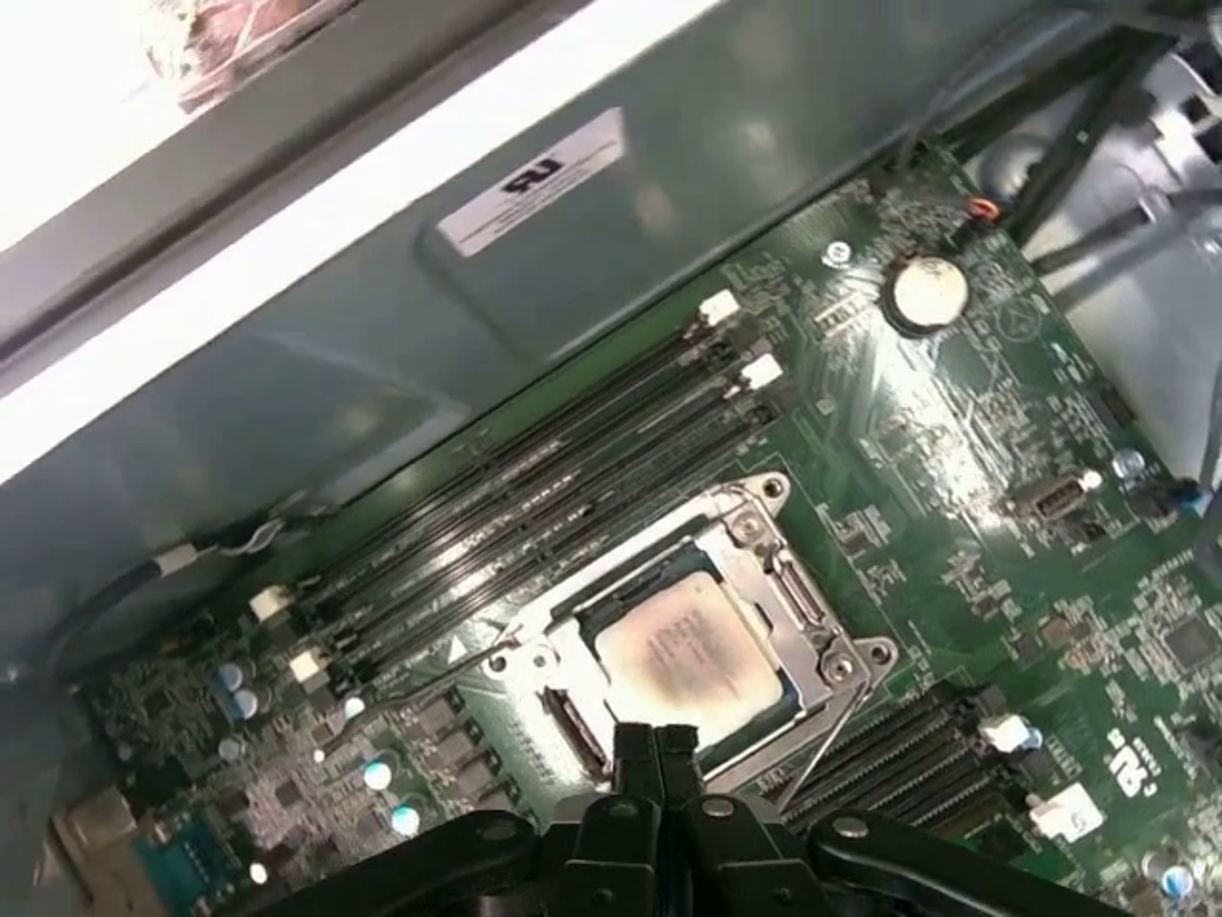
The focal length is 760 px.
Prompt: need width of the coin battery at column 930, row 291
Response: Around 2.4 cm, I'd say.

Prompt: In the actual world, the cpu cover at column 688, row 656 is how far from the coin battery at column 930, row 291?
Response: About 12.2 cm apart.

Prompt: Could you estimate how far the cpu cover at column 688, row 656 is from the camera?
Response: Maybe 20.9 cm.

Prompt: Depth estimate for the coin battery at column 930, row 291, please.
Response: 21.0 cm from the camera.

